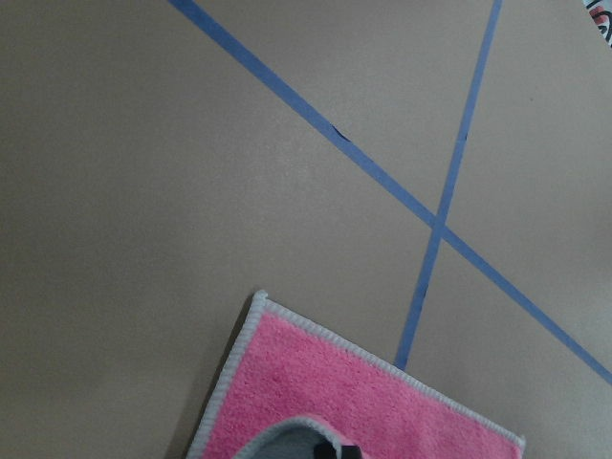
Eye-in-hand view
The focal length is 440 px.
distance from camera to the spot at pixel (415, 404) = 260 mm.
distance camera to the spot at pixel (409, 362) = 268 mm.
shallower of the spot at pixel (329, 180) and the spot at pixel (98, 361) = The spot at pixel (98, 361).
